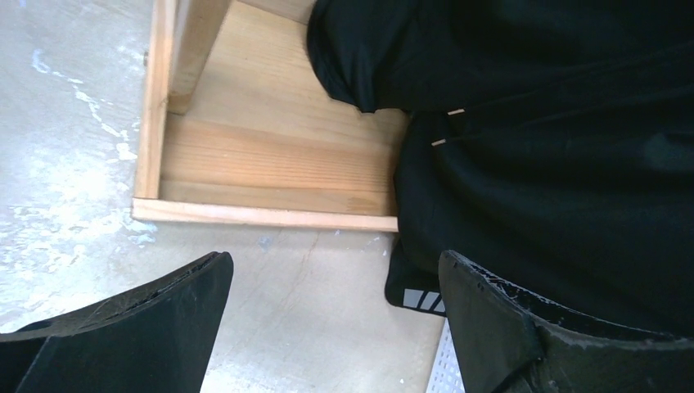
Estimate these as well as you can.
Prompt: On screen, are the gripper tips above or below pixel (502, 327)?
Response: In the 2D image, the gripper tips are above pixel (502, 327).

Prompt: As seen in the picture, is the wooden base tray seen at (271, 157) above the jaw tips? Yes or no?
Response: Yes.

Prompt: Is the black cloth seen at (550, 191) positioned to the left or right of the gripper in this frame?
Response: Confirmed: right.

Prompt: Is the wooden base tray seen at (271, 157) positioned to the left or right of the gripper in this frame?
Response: Confirmed: left.

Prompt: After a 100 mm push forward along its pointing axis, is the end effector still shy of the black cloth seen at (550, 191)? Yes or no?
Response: no

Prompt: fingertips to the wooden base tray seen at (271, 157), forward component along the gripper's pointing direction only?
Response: About 0.198 m along the axis.

